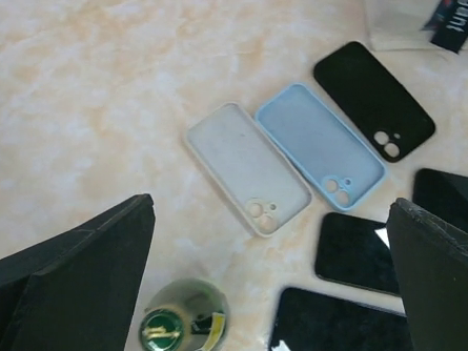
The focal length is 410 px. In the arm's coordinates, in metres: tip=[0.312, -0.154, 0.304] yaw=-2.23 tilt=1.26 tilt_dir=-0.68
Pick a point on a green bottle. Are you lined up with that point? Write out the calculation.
Green bottle: at (183, 326)
Spot straight below the gripper: (260, 283)
Gap right in the picture ~ -0.044 m
Gap up in the picture ~ -0.039 m
Picture right, in the arm's axes = (cos(yaw), sin(yaw)) = (cos(-2.23), sin(-2.23)) = (-0.612, -0.790)
Picture up, in the arm's axes = (-sin(yaw), cos(yaw)) = (0.790, -0.612)
Move = gap right * picture right + gap up * picture up = -0.044 * (-0.612, -0.790) + (-0.039) * (0.790, -0.612) = (-0.004, 0.059) m
Target = tip + move = (0.312, -0.154) + (-0.004, 0.059) = (0.308, -0.095) m
Distance to move = sqrt((-0.004)**2 + 0.059**2) = 0.059 m
Lined up (within 0.02 m)? 0.059 >= 0.02, so no
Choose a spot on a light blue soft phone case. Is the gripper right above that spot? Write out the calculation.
Light blue soft phone case: at (321, 145)
Spot straight below the gripper: (260, 283)
Gap right in the picture ~ 0.067 m
Gap up in the picture ~ 0.148 m
Picture right, in the arm's axes = (cos(yaw), sin(yaw)) = (cos(-2.23), sin(-2.23)) = (-0.612, -0.790)
Picture up, in the arm's axes = (-sin(yaw), cos(yaw)) = (0.790, -0.612)
Move = gap right * picture right + gap up * picture up = 0.067 * (-0.612, -0.790) + 0.148 * (0.790, -0.612) = (0.076, -0.144) m
Target = tip + move = (0.312, -0.154) + (0.076, -0.144) = (0.388, -0.298) m
Distance to move = sqrt(0.076**2 + (-0.144)**2) = 0.163 m
Lined up (within 0.02 m)? 0.163 >= 0.02, so no
